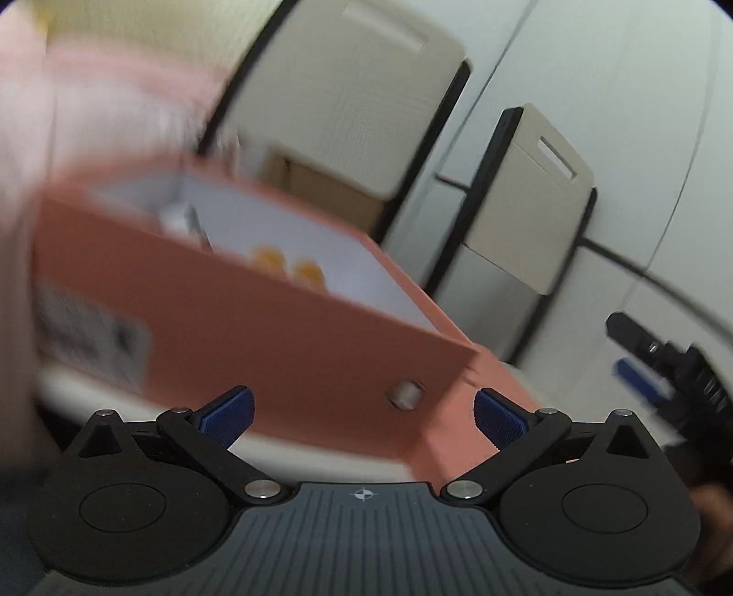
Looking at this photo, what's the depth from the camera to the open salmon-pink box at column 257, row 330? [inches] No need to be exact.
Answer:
7 inches
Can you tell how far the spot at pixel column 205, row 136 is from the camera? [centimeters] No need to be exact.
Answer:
41 centimeters
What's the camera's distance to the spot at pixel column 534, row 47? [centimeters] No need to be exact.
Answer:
101 centimeters
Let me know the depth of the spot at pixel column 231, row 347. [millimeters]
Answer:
186 millimeters
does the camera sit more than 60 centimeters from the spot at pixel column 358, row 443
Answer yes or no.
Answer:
no
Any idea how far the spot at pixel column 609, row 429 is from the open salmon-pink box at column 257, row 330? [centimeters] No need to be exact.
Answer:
17 centimeters
